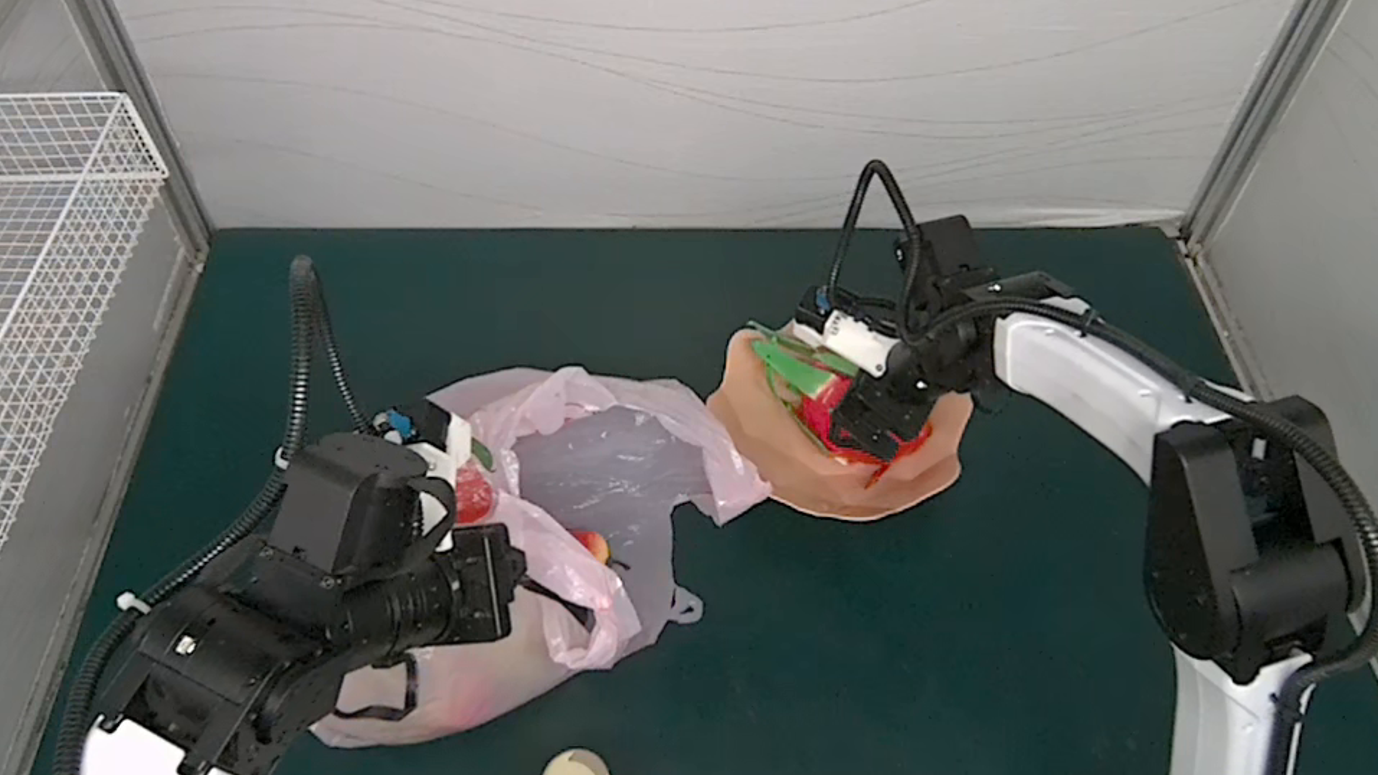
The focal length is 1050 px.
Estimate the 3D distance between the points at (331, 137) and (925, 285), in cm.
70.2
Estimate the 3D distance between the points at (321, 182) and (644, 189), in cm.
38.4
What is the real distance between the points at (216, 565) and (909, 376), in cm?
56.0
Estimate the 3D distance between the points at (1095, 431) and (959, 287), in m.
0.197
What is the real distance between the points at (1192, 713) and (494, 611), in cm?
41.3
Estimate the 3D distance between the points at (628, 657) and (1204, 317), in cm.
76.8
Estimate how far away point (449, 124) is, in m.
1.167
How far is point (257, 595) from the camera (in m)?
0.525
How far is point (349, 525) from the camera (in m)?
0.510
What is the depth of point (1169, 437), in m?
0.563
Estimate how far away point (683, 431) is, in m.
0.872
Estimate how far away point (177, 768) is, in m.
0.446
